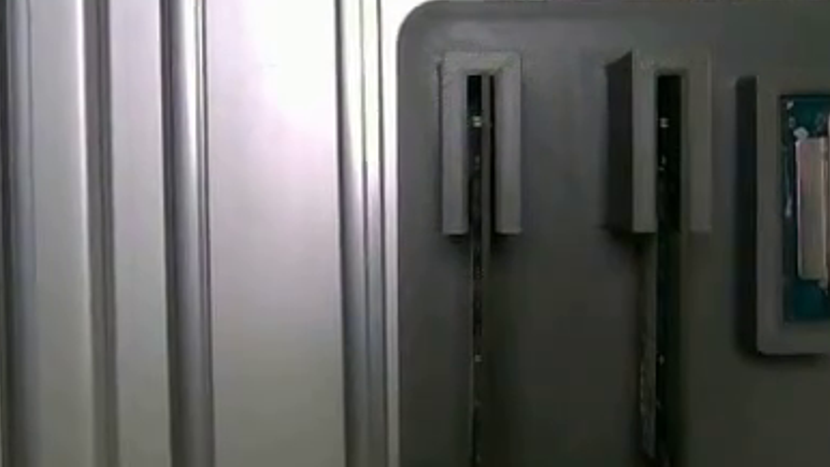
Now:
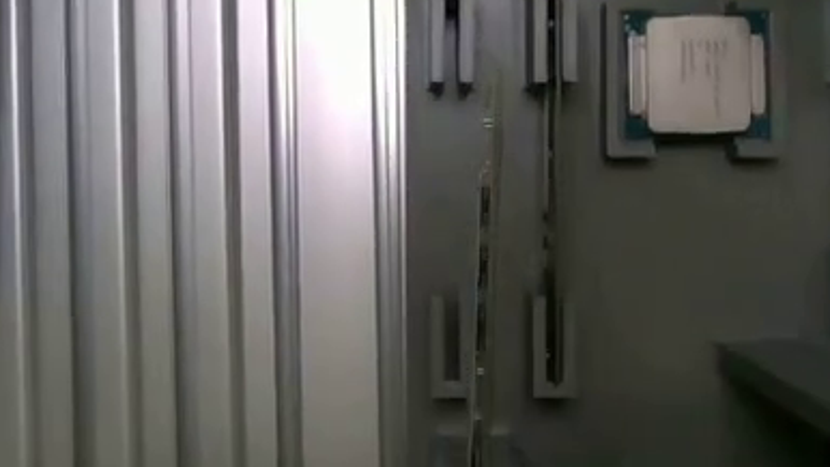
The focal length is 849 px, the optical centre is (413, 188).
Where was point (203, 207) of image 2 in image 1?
[51, 419]
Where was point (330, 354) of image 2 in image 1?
out of view
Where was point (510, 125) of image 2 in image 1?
[579, 288]
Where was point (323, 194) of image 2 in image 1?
[255, 398]
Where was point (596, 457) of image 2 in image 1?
out of view
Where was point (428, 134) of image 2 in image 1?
[435, 303]
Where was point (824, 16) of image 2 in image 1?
out of view
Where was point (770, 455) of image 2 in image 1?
out of view
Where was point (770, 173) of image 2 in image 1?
out of view
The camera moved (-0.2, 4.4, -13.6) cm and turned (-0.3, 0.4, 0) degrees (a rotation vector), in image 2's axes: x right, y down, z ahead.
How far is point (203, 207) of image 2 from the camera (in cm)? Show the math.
In image 1: (51, 419)
Lens distortion: small
With the camera's turn undone = (51, 419) rotated by (0.3, -0.4, 0) degrees = (44, 415)
Disparity in y = 415 − 207 = 208 px
Pixels from centre = 415 − 188 = 227 px
Depth = (focal length × move down − pixels from centre × move ahead) / disparity = (849 × 4.4 − 227 × (-13.6)) / 208 = (3735.6 − (-3087.2)) / 208 = 6822.8 / 208 = 32.8 cm
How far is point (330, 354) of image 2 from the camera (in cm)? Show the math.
In image 1: out of view, so can't triangulate
Depth by eye ≈ 32.5 cm
